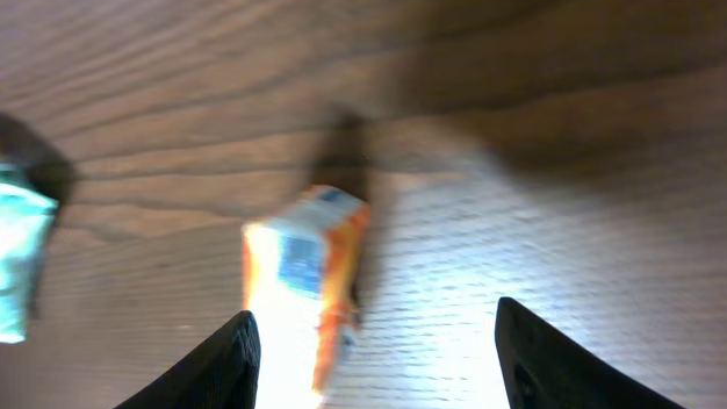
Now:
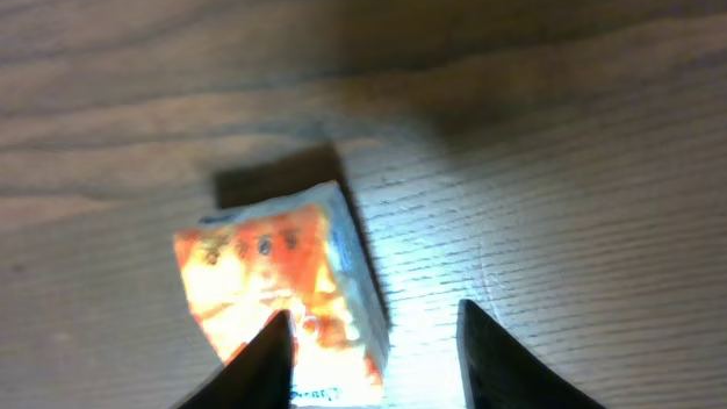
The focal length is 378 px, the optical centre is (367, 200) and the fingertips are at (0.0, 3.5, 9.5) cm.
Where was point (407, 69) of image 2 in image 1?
[484, 108]
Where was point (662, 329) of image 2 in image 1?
out of view
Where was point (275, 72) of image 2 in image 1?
[364, 113]
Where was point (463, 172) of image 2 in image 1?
[541, 208]
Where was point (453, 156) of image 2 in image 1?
[530, 192]
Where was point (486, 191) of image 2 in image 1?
[565, 229]
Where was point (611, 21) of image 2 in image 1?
[712, 55]
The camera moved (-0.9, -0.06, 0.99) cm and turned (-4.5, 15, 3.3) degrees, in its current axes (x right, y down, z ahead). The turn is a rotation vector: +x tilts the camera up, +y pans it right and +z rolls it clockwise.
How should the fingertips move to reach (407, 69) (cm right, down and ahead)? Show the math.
Match in image 1: (484, 108)
Lens distortion: small
Without the rotation = (484, 108) rotated by (4.5, -15, -3.3) degrees = (377, 77)
Shift in x = 377 - 407 = -30 px
Pixels from centre = 377 - 367 = 10 px
Depth = (focal length * move right - pixels from centre * move ahead) / shift = (378 * (-0.9) - 10 * 0.99) / (-30) = (-340.2 - 9.9) / (-30) = -350.1 / (-30) = 11.7 cm
Right of the camera = (x - centre x) * depth / focal length = (407 - 367) * 11.7 / 378 = 1.2 cm
Down from the camera = (y - centre y) * depth / focal length = (69 - 200) * 11.7 / 378 = -4.1 cm
Offset = (right, down, depth) - fingertips = (1.2, -4.1, 11.7) - (0.0, 3.5, 9.5) = (1.2, -7.6, 2.2) cm
Would the fingertips close on that exact spot? no
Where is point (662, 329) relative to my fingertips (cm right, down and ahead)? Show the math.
Match in image 1: out of view, so can't triangulate
Estimated depth: about 14.1 cm
Right of the camera: about 11.2 cm
Down from the camera: about 4.9 cm
Offset = (right, down, depth) - fingertips = (11.2, 4.9, 14.1) - (0.0, 3.5, 9.5) = (11.2, 1.4, 4.6) cm
Would the fingertips close on that exact spot? no
